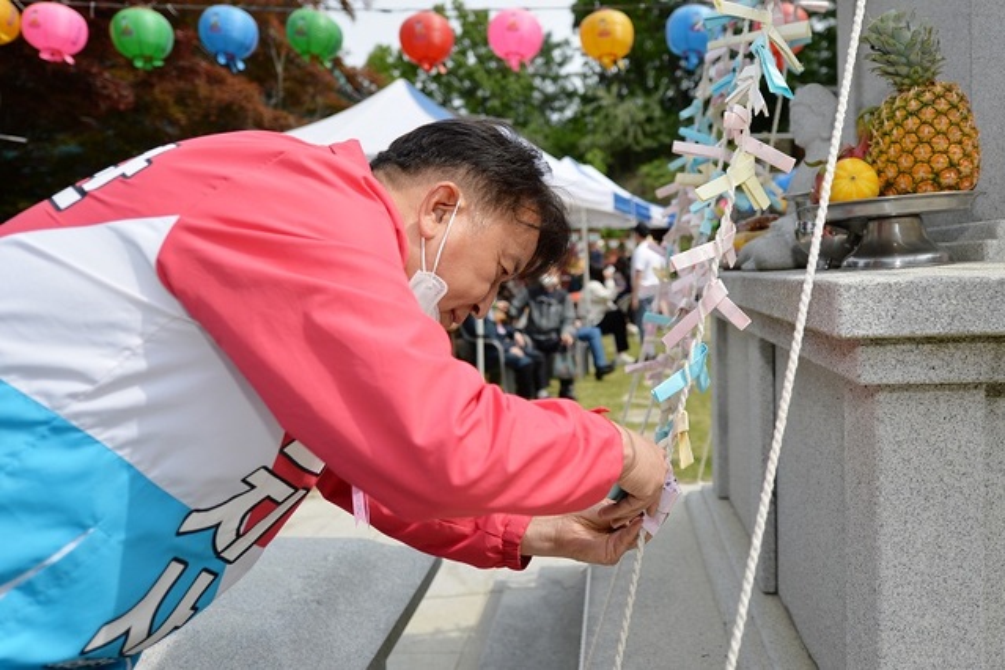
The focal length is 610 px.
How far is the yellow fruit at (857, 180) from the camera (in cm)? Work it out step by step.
Edge pixels: (831, 183), (880, 183)
True span ≈ 7.6 cm
Apparent span = 880 - 831 = 49 px
Depth = focal length × true span / apparent span = 610 × 7.6 / 49 = 94.6 cm
